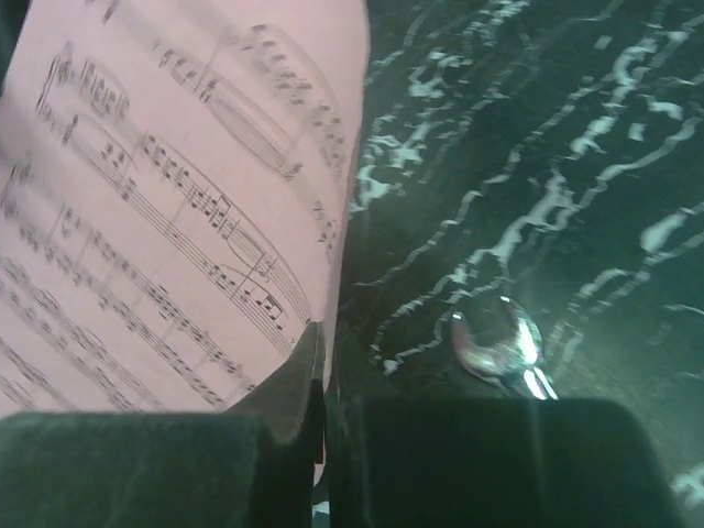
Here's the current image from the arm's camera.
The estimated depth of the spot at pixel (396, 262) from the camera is 31 cm.
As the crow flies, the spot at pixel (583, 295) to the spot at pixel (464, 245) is 7 cm.
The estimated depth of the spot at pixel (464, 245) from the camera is 30 cm.
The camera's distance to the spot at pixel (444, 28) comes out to 36 cm.
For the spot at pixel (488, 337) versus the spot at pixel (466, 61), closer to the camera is the spot at pixel (488, 337).
